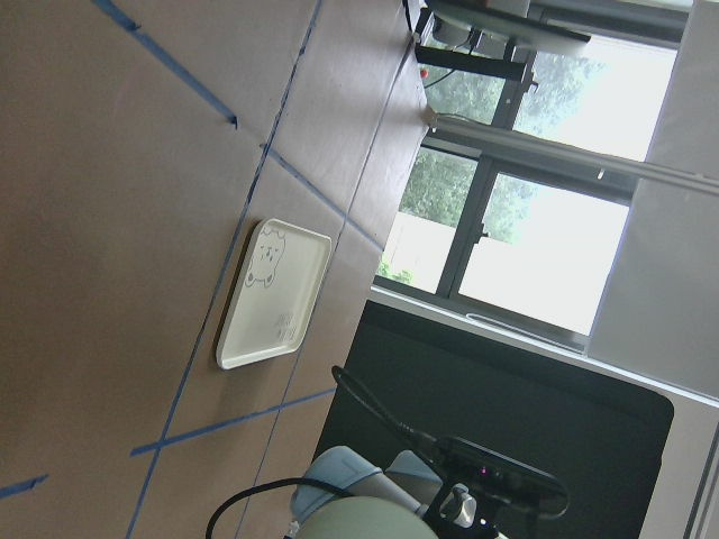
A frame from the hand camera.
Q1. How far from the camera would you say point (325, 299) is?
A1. 109.5 cm.

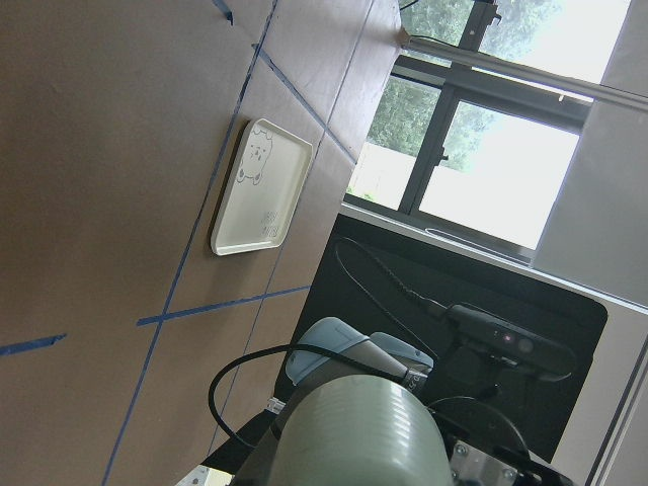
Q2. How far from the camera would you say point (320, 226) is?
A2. 128.9 cm.

